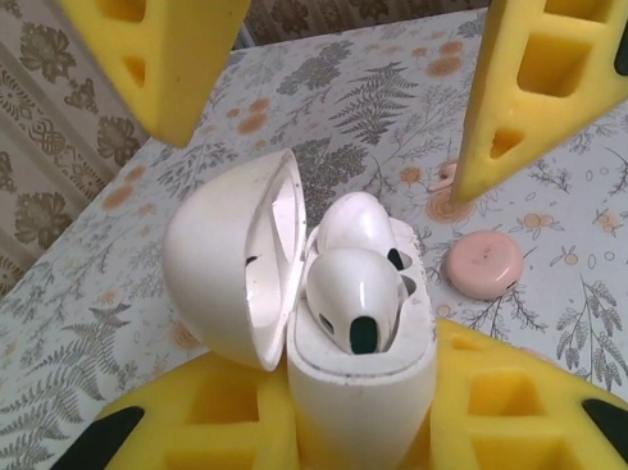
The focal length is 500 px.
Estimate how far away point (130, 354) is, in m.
0.394
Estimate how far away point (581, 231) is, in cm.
33.7
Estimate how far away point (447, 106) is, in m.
0.499
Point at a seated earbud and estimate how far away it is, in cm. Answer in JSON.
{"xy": [355, 293], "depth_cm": 6.2}
